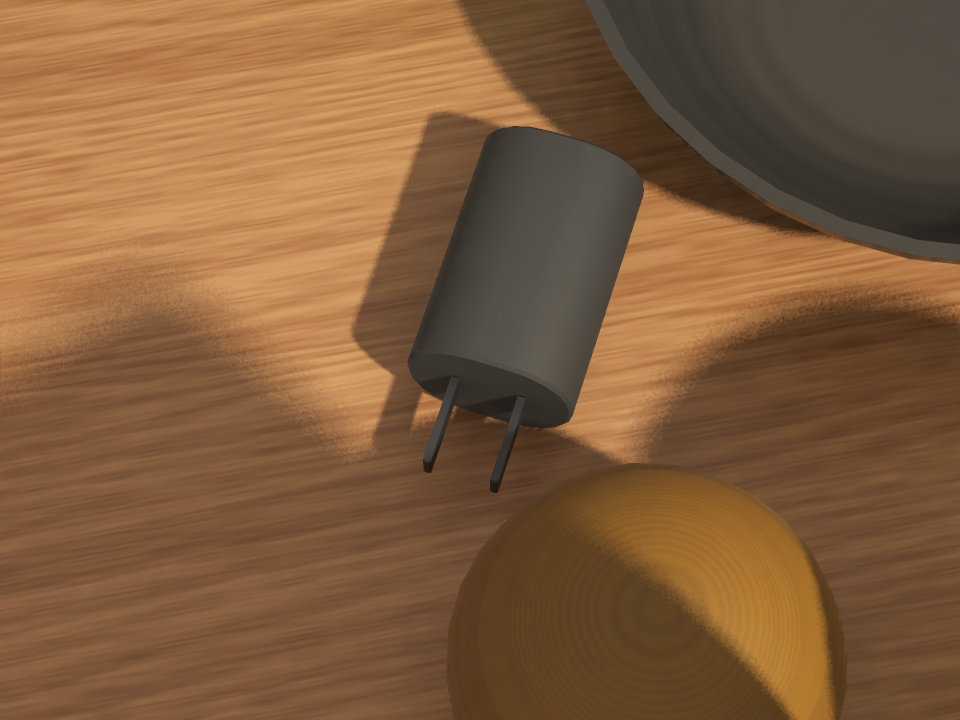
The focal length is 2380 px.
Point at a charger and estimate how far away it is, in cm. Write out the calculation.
Position in the image: (525, 283)
Edges: (481, 414), (570, 137)
Size in pixels = √((570 − 481)² + (414 − 137)²) = 291 px
Physical size ≈ 5.4 cm
Depth = focal length × physical size ÷ size in pixels = 2380 × 5.4 ÷ 291 = 44.2 cm
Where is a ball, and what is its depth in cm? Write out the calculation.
Position in the image: (645, 608)
Edges: (458, 591), (831, 591)
Size in pixels = 831 − 458 = 373 px
Physical size ≈ 6.1 cm
Depth = focal length × physical size ÷ size in pixels = 2380 × 6.1 ÷ 373 = 38.9 cm
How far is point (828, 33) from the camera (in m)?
0.476
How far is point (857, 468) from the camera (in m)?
0.447
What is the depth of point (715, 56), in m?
0.468
